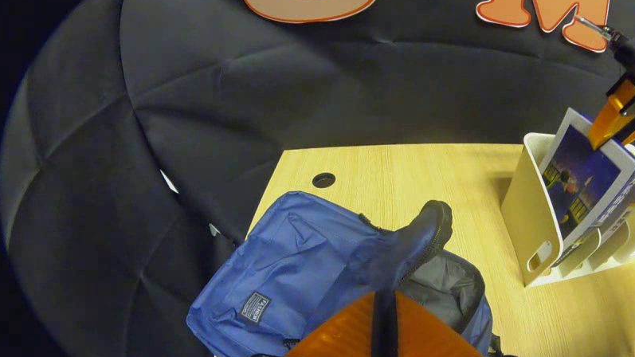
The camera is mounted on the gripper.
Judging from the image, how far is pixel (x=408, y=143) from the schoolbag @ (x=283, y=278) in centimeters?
Straight line: 51.5cm.

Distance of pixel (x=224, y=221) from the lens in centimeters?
That's 84.6cm.

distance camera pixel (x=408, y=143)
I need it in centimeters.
About 65.7cm.

